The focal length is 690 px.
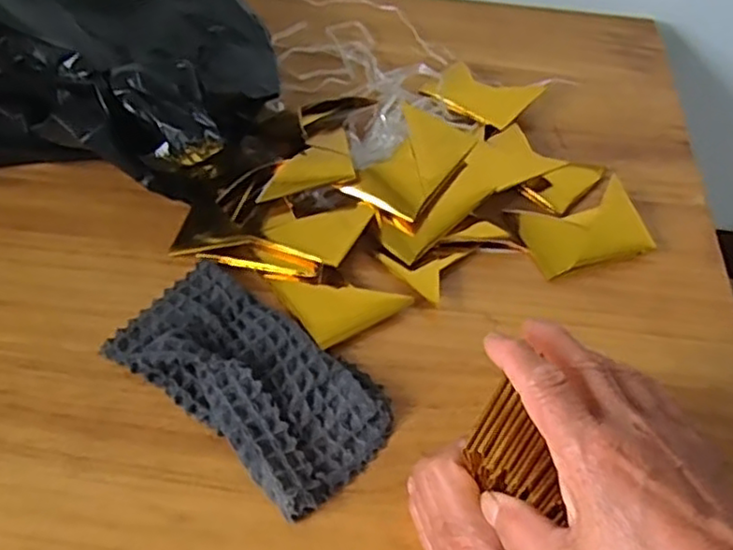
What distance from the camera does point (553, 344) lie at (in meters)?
0.341

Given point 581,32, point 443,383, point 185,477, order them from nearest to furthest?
1. point 185,477
2. point 443,383
3. point 581,32

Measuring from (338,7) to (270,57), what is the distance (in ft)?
0.619

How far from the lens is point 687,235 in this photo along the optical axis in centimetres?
55.0

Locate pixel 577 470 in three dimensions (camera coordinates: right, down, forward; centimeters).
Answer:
(8.6, 8.0, 28.1)

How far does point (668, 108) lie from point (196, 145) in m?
0.439

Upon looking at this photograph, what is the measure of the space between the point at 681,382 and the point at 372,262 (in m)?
0.232

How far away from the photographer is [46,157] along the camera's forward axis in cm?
57.1

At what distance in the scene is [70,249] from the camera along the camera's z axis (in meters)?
0.521

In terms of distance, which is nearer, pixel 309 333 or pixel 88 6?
pixel 309 333

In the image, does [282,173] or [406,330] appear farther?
[282,173]

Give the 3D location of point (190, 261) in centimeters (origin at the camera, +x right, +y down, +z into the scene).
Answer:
(-13.1, -1.0, 51.2)

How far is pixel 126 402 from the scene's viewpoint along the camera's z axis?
43.8 centimetres

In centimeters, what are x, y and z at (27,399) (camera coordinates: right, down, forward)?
(-21.6, 8.0, 43.8)

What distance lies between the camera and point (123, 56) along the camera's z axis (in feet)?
1.912

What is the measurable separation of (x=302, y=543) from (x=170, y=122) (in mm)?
292

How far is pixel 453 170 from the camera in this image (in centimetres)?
52.9

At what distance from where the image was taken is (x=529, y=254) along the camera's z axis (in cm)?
53.3

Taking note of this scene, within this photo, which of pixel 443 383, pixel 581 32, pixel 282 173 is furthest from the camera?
pixel 581 32

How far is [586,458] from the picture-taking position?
280 millimetres

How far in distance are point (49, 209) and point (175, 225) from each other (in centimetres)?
10.4

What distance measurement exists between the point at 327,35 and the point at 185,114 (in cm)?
27.0

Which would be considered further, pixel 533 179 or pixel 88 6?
pixel 88 6
